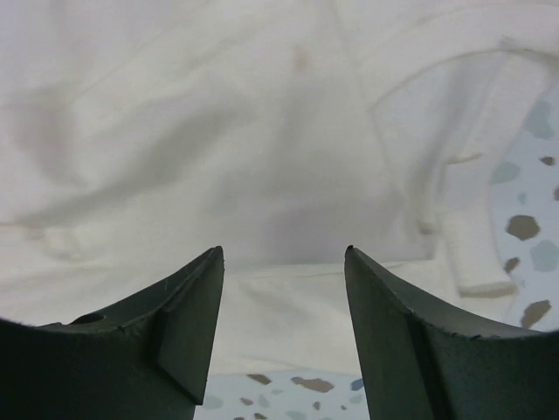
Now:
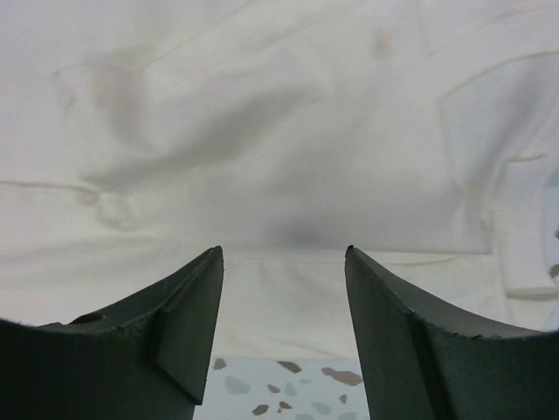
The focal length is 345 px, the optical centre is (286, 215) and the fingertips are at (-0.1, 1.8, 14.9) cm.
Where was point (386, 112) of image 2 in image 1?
[317, 125]
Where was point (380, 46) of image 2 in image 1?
[303, 62]
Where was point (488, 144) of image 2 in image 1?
[424, 148]
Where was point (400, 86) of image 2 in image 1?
[328, 99]
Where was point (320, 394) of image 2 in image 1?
[292, 403]
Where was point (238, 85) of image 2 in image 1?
[166, 112]
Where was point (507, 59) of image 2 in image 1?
[435, 62]
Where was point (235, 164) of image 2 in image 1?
[176, 188]
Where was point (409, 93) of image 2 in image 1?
[338, 104]
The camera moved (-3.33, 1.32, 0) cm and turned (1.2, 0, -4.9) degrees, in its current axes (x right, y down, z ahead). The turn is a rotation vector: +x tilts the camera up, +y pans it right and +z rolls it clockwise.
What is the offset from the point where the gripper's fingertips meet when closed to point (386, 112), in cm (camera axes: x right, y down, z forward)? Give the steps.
Same point in image 1: (317, 125)
Lens distortion: small
With the camera's turn undone = (317, 125) rotated by (-1.2, 0, 4.9) degrees = (324, 136)
Disparity in x = 324 - 386 = -62 px
Pixels from centre = 324 - 286 = 38 px
Depth = (focal length * move right - pixels from centre * move ahead) / disparity = (345 * (-3.33) - 38 * 0) / (-62) = (-1148.85 - 0) / (-62) = -1148.85 / (-62) = 18.5 cm
Right of the camera = (x - centre x) * depth / focal length = (386 - 286) * 18.5 / 345 = 5.4 cm
Down from the camera = (y - centre y) * depth / focal length = (112 - 215) * 18.5 / 345 = -5.5 cm
From the fingertips = (right, down, depth) - fingertips = (5.4, -5.5, 18.5) - (-0.1, 1.8, 14.9) = (5.5, -7.3, 3.6) cm
Would the fingertips close on that exact spot? no
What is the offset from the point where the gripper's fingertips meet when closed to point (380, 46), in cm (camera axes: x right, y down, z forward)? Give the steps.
Same point in image 1: (303, 62)
Lens distortion: small
With the camera's turn undone = (303, 62) rotated by (-1.2, 0, 4.9) degrees = (315, 73)
Disparity in x = 315 - 380 = -65 px
Pixels from centre = 315 - 286 = 29 px
Depth = (focal length * move right - pixels from centre * move ahead) / disparity = (345 * (-3.33) - 29 * 0) / (-65) = (-1148.85 - 0) / (-65) = -1148.85 / (-65) = 17.7 cm
Right of the camera = (x - centre x) * depth / focal length = (380 - 286) * 17.7 / 345 = 4.8 cm
Down from the camera = (y - centre y) * depth / focal length = (46 - 215) * 17.7 / 345 = -8.7 cm
From the fingertips = (right, down, depth) - fingertips = (4.8, -8.7, 17.7) - (-0.1, 1.8, 14.9) = (4.9, -10.5, 2.8) cm
Would the fingertips close on that exact spot? no
